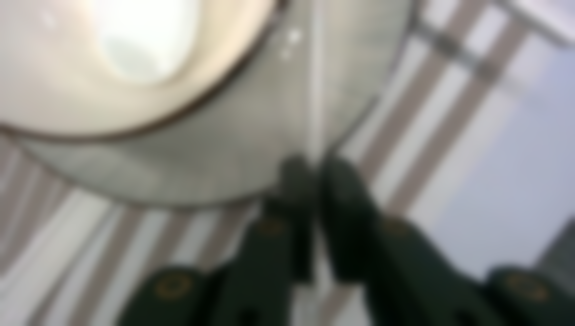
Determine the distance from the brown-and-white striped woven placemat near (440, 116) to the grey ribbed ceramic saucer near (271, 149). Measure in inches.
3.1 inches
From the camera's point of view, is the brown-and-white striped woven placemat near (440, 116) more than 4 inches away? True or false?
True
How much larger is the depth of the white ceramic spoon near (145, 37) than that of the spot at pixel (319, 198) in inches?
1.5 inches
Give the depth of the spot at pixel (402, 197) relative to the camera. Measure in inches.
5.7 inches
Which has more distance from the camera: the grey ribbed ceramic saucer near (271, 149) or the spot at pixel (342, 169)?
The grey ribbed ceramic saucer near (271, 149)
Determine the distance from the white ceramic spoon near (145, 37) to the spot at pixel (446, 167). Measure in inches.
6.0 inches
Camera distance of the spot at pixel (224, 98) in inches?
5.3 inches
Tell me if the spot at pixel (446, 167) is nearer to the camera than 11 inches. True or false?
True
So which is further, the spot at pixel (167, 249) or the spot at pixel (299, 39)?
The spot at pixel (167, 249)
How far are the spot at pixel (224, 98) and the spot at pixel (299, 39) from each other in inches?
1.6 inches
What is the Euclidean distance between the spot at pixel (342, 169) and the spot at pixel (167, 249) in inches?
4.3 inches
